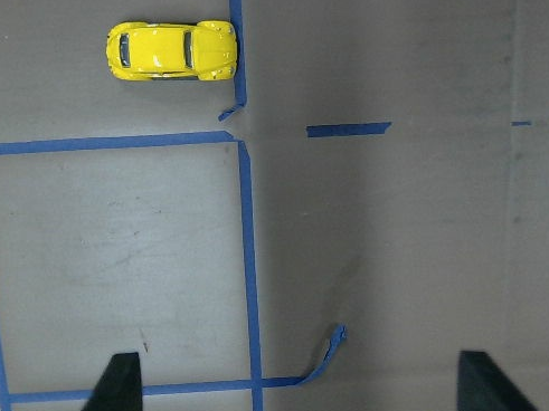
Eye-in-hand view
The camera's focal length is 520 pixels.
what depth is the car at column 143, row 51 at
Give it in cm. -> 40.8 cm
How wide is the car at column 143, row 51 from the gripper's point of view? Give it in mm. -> 42 mm
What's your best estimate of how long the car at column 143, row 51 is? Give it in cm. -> 10.6 cm
